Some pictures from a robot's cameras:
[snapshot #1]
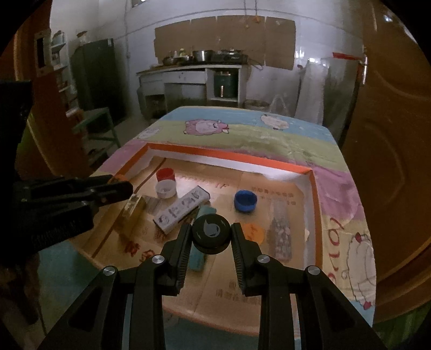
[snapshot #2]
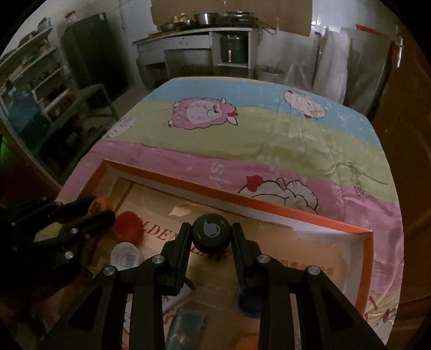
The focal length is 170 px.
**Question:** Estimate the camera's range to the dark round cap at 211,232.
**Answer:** About 116 millimeters

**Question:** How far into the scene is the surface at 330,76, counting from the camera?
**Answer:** About 713 millimeters

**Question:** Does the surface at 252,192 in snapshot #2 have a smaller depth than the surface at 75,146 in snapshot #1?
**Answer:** Yes

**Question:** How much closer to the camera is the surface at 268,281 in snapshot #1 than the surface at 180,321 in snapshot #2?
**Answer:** 28 millimeters

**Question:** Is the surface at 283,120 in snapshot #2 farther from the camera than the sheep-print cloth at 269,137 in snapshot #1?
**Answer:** No

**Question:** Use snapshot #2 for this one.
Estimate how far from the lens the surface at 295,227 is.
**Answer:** About 130 millimeters

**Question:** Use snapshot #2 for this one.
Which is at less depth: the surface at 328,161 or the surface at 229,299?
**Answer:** The surface at 229,299

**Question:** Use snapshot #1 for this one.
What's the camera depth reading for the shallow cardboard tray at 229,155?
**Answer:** About 260 millimeters

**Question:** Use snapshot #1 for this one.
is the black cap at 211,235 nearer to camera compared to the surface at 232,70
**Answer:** Yes

